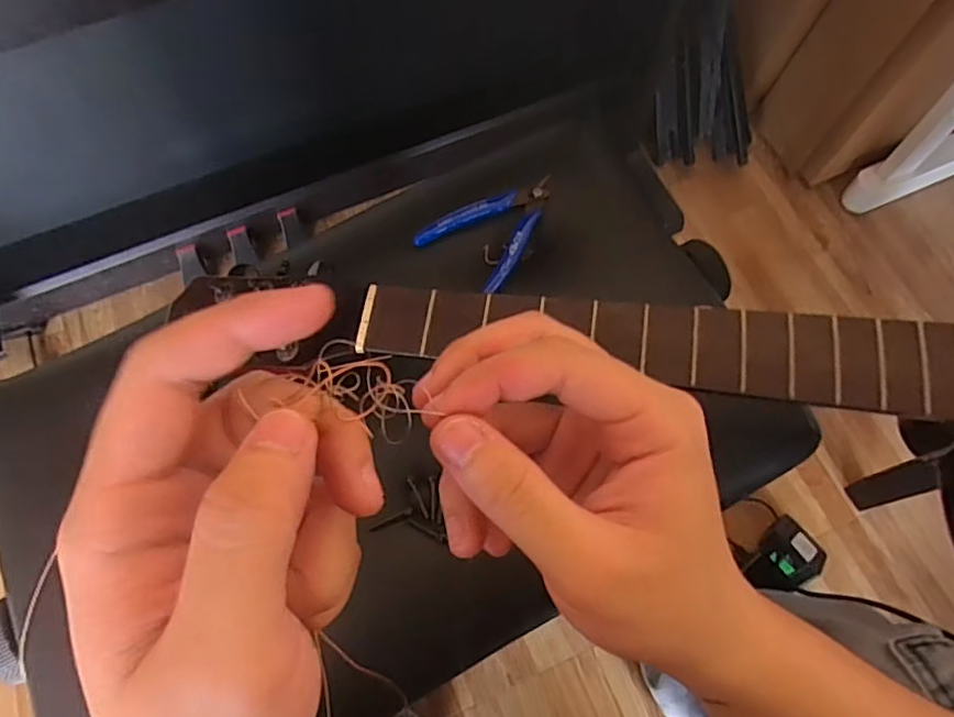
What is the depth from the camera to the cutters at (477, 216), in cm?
47.6
